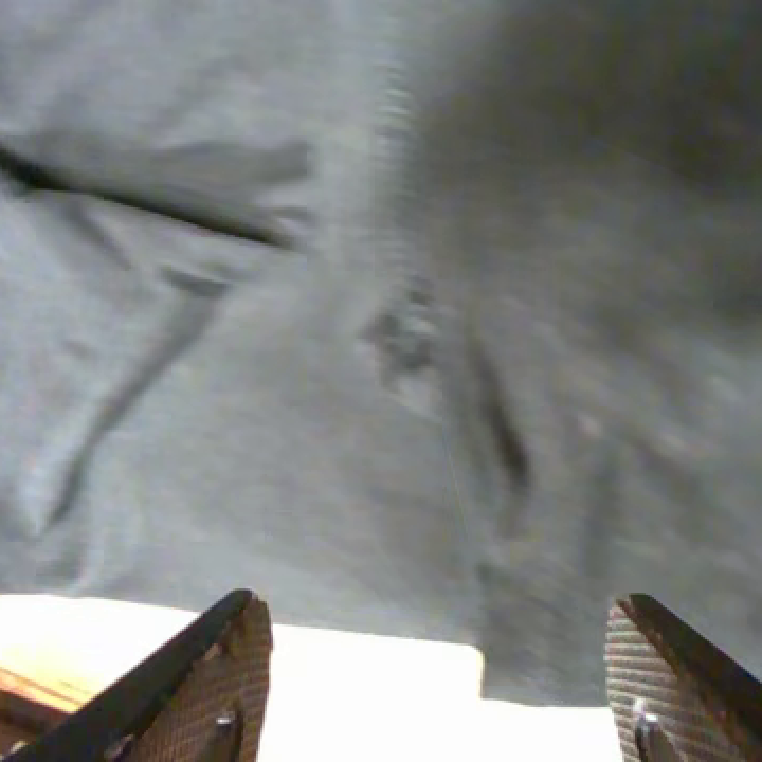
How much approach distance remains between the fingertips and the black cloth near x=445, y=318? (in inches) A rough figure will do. 3 in
